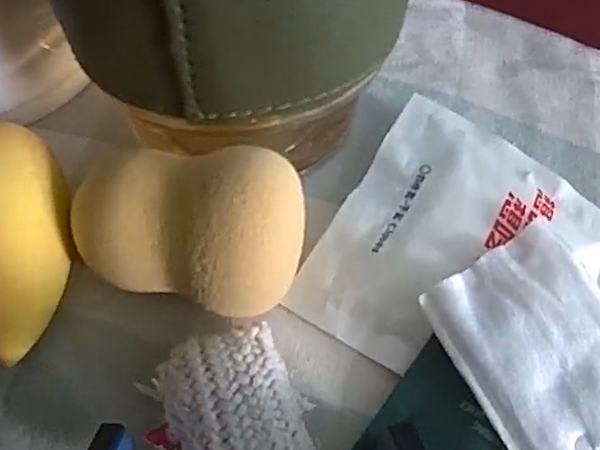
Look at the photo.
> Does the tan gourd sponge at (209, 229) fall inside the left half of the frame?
Yes
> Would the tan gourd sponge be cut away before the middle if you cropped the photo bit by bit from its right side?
No
